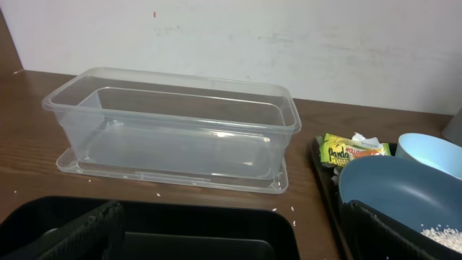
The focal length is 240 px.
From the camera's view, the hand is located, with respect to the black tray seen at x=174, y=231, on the right.
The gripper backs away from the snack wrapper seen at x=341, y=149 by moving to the left.
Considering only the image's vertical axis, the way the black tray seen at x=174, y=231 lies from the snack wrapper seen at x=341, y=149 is down.
